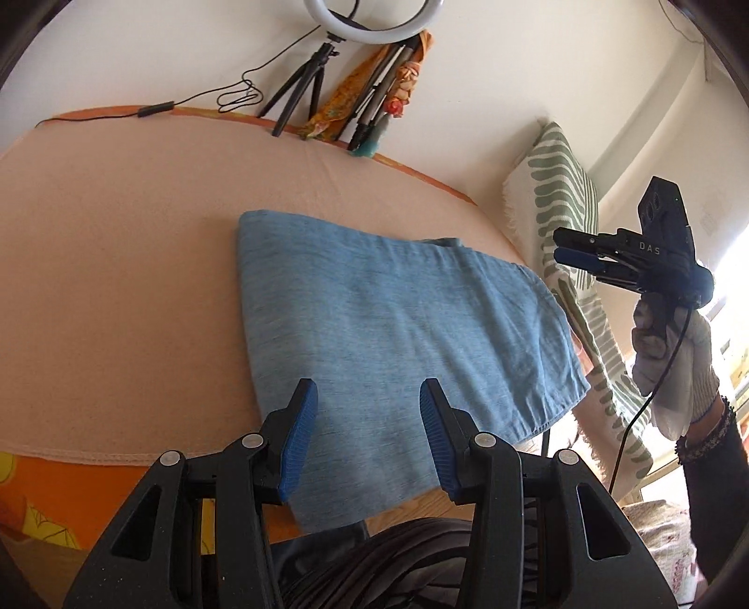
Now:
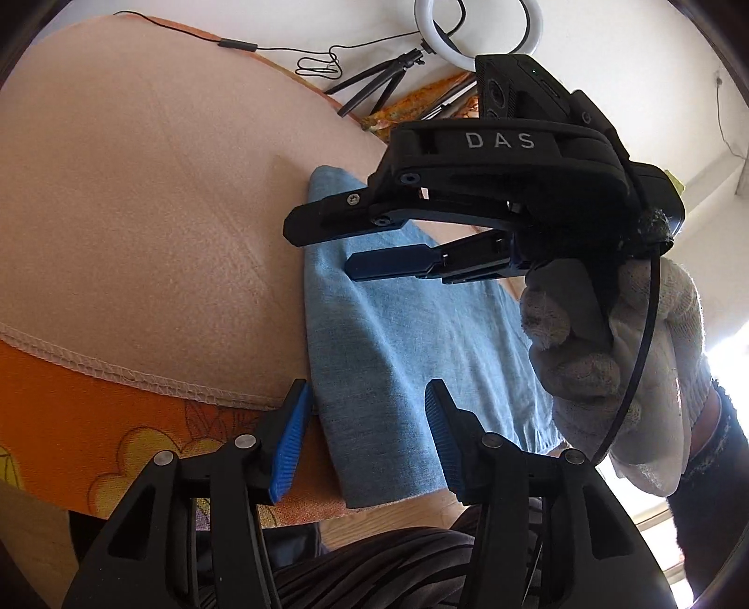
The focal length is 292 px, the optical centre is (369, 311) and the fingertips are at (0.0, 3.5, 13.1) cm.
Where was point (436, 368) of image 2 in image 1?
[399, 372]
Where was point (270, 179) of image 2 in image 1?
[197, 245]
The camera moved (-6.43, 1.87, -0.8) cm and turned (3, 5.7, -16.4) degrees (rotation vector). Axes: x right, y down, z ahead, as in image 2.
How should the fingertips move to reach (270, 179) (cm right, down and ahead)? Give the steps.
Match in image 1: (197, 245)
Lens distortion: too large to triangulate
Depth by eye ≈ 20.7 cm
Right of the camera ≈ -8.0 cm
Down from the camera ≈ -10.6 cm
Offset = (right, down, depth) - fingertips = (-8.0, -10.6, 20.7) - (0.0, 3.5, 13.1) = (-8.0, -14.1, 7.6) cm
Would closing now pinch that exact spot? no
